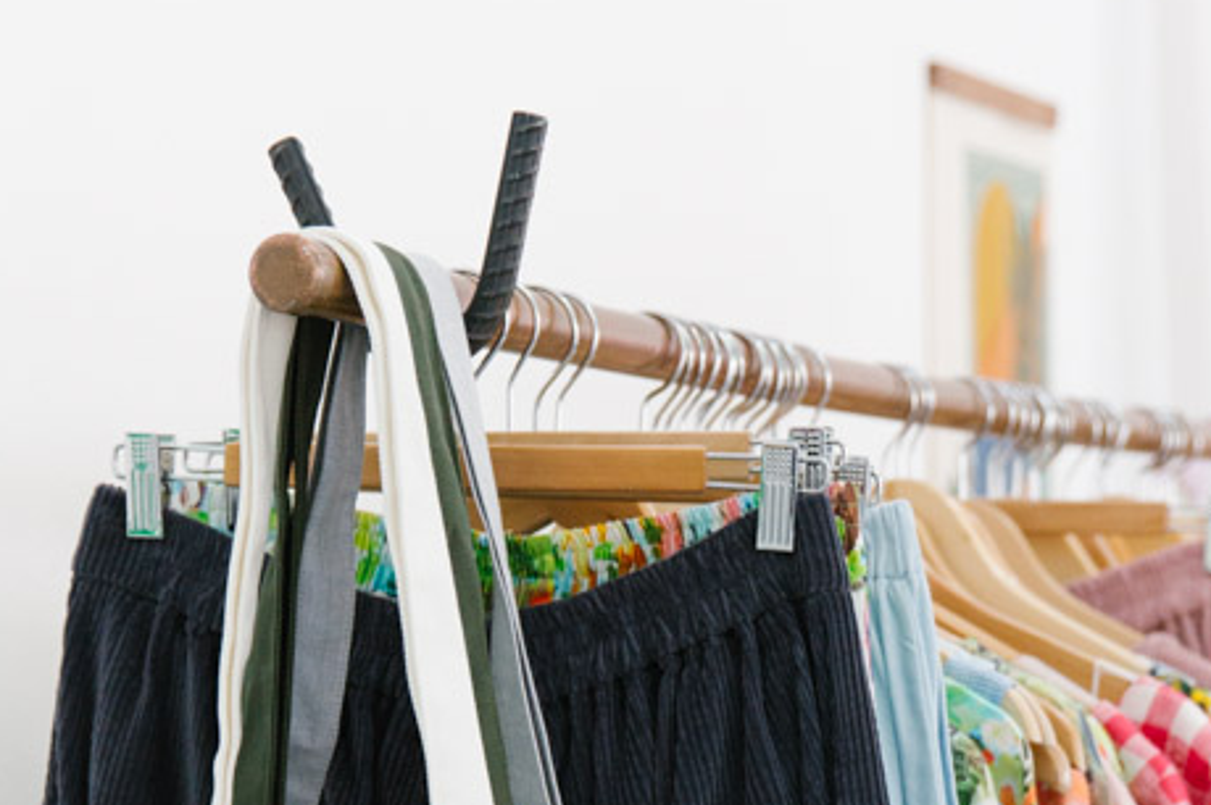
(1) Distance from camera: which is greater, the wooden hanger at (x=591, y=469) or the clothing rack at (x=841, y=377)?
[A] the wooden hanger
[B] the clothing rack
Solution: [B] the clothing rack
